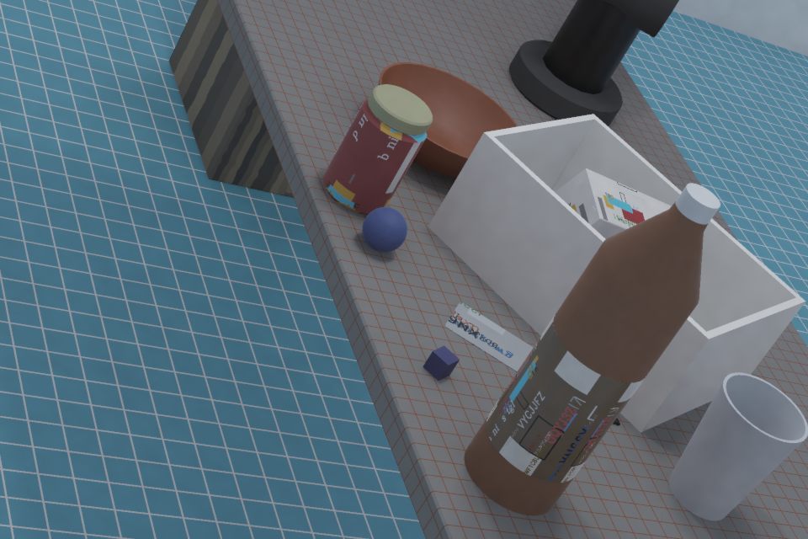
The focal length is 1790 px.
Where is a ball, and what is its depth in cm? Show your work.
Location: (385, 229)
Opposite edges: (369, 245), (400, 213)
Apparent size = sqrt((400 - 369)^2 + (245 - 213)^2) = 45 px
Physical size ≈ 4.2 cm
Depth = focal length * physical size / apparent size = 1790 * 4.2 / 45 = 167.1 cm
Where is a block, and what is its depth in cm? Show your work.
Location: (441, 363)
Opposite edges: (431, 374), (451, 352)
Apparent size = sqrt((451 - 431)^2 + (374 - 352)^2) = 30 px
Physical size ≈ 2.7 cm
Depth = focal length * physical size / apparent size = 1790 * 2.7 / 30 = 161.1 cm
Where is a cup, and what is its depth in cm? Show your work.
Location: (736, 445)
Opposite edges: (676, 497), (781, 392)
Apparent size = sqrt((781 - 676)^2 + (497 - 392)^2) = 148 px
Physical size ≈ 13.4 cm
Depth = focal length * physical size / apparent size = 1790 * 13.4 / 148 = 162.1 cm
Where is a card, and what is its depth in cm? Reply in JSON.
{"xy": [488, 337], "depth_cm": 167.7}
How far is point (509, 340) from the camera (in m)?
1.689
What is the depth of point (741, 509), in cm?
164.8
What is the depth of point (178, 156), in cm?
302.8
